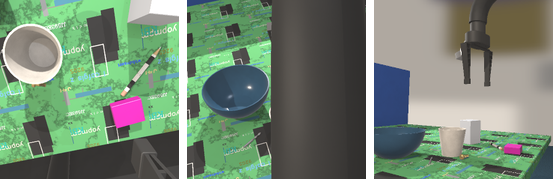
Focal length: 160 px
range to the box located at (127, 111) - 33.7 cm.
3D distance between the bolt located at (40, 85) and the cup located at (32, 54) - 6.4 cm.
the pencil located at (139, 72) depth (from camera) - 32.9 cm.
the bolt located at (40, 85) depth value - 31.6 cm.
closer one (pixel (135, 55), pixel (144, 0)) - Pixel (144, 0).
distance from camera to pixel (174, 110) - 36.9 cm.
